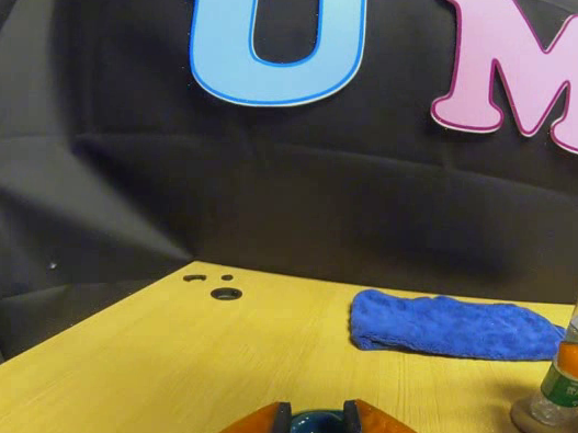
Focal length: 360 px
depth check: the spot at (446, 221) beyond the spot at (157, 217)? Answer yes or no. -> no
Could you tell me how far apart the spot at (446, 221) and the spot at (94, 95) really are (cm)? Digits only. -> 71.8
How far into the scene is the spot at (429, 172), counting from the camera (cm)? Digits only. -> 51.5
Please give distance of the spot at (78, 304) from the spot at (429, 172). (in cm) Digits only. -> 76.9
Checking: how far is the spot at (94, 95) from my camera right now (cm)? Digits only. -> 60.0
